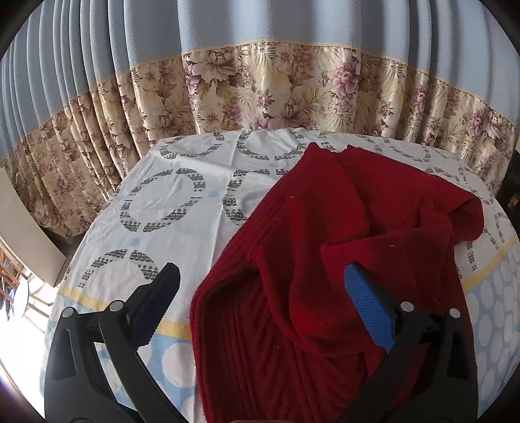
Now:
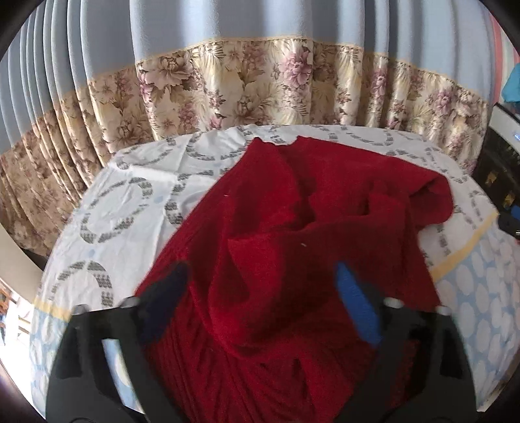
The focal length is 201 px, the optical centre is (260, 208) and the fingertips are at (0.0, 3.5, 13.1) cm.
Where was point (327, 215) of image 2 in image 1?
[391, 224]
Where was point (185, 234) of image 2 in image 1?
[254, 232]
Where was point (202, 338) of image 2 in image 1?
[269, 337]
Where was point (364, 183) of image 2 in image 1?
[417, 198]
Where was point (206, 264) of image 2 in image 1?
[280, 264]
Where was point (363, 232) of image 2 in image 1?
[424, 242]
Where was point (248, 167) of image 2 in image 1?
[309, 170]
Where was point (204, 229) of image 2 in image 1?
[274, 230]
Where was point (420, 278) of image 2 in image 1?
[454, 289]
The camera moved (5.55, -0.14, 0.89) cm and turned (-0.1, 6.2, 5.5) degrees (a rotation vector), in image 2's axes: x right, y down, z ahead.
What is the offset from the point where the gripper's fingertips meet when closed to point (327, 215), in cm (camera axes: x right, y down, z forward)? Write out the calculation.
In image 1: (391, 224)
Lens distortion: too large to triangulate
Depth ≈ 18.9 cm
Right of the camera ≈ 6.5 cm
Down from the camera ≈ 0.6 cm
Offset = (right, down, depth) - fingertips = (6.5, 0.6, 18.9) - (0.0, 3.5, 13.1) = (6.5, -2.9, 5.8) cm
If I closed now, would that point be between the fingertips? no
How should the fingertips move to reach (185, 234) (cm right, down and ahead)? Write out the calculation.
In image 1: (254, 232)
Lens distortion: too large to triangulate
Depth ≈ 21.8 cm
Right of the camera ≈ -8.5 cm
Down from the camera ≈ 3.0 cm
Offset = (right, down, depth) - fingertips = (-8.5, 3.0, 21.8) - (0.0, 3.5, 13.1) = (-8.5, -0.5, 8.7) cm
If I closed now, would that point be between the fingertips? no
